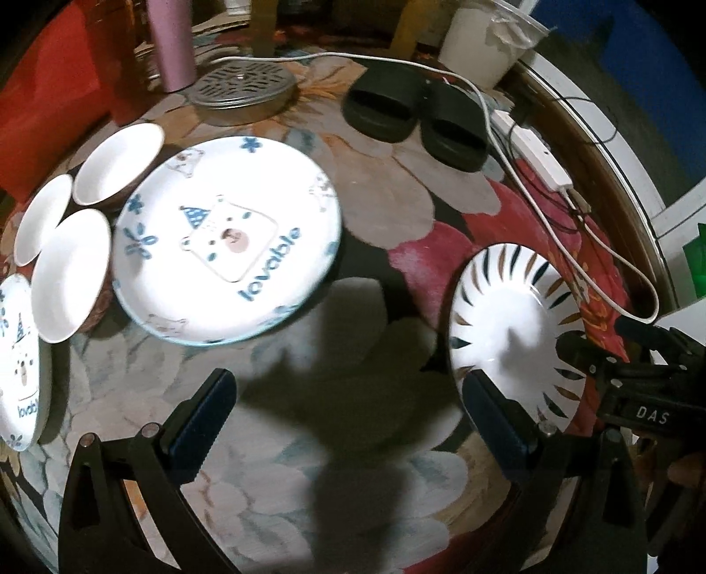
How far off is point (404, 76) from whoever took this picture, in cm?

26.9 cm

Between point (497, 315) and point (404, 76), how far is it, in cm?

31.7 cm

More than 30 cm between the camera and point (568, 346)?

No

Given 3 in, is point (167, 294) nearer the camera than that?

No

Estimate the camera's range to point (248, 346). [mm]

185 mm

